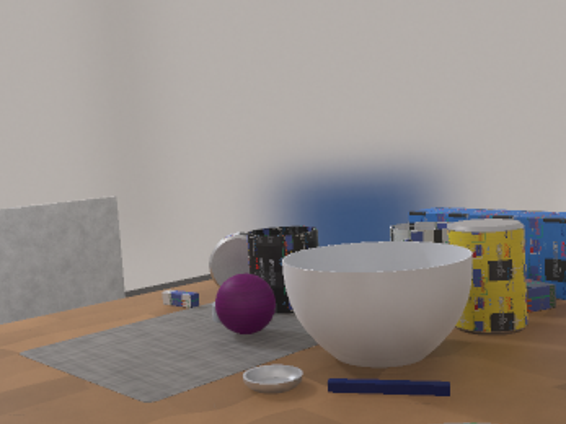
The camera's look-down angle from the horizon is 6°.
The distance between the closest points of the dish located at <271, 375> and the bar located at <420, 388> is 2.3 cm.
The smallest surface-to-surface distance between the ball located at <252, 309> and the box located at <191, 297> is 12.9 cm.
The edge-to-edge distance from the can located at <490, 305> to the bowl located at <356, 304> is 2.1 cm.
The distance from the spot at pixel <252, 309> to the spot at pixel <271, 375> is 13.1 cm.
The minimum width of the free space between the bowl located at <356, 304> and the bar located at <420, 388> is 3.6 cm.
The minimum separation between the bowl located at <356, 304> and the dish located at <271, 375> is 3.8 cm.
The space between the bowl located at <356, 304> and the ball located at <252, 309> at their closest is 5.0 cm.
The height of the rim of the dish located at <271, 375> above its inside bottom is 0.9 cm.
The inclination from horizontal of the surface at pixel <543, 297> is 90°.
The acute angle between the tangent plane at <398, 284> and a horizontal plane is 87°.
